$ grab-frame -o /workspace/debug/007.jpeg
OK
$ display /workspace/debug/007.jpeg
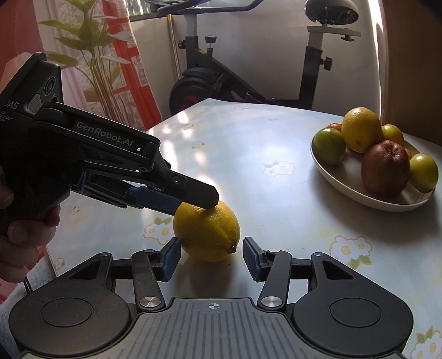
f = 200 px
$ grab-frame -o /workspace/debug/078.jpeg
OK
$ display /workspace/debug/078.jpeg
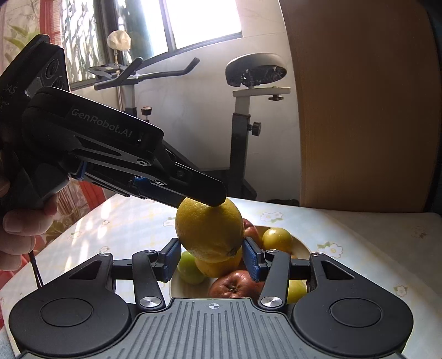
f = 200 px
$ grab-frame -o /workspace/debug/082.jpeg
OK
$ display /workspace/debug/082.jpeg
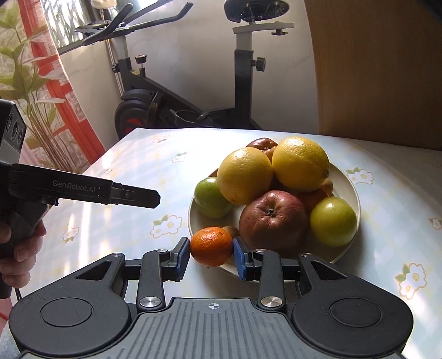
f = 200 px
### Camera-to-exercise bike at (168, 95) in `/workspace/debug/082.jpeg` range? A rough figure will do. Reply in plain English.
Its depth is about 82cm.

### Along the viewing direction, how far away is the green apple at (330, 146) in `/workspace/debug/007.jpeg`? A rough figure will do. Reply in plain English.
Around 22cm.

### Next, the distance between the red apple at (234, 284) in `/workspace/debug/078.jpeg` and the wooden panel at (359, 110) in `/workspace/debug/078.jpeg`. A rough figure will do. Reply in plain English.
Around 34cm.

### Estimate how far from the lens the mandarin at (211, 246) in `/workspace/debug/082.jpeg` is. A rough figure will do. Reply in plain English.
Roughly 13cm from the viewpoint.

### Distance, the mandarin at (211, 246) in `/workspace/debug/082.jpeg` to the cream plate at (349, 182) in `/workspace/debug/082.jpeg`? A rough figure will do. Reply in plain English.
That's roughly 18cm.

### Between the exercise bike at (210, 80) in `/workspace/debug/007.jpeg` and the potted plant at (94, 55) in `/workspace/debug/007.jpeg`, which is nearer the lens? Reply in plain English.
The potted plant is the nearer one.

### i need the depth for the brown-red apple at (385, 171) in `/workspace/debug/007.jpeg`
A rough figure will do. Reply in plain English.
16cm from the camera.

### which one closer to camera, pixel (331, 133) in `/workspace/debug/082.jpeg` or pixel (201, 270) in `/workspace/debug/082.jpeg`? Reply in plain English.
Closer: pixel (201, 270) in `/workspace/debug/082.jpeg`

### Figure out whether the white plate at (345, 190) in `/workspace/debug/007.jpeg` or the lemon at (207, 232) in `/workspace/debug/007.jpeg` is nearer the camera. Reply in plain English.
The lemon.

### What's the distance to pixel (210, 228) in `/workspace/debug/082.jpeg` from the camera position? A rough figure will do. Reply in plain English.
About 14cm from the camera.

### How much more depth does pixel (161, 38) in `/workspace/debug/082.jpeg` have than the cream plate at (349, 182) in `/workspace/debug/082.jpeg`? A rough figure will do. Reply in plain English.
It's 68cm deeper.

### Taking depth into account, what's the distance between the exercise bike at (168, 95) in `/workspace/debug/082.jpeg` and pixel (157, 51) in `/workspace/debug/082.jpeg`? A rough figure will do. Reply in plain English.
I'd say 41cm.

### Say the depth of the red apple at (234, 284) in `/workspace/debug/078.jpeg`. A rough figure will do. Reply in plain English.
20cm.

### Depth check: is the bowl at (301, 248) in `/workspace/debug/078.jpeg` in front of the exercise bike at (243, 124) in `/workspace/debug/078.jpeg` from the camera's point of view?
Yes

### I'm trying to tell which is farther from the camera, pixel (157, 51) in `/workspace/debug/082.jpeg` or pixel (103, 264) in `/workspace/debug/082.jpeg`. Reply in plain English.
Pixel (157, 51) in `/workspace/debug/082.jpeg`.

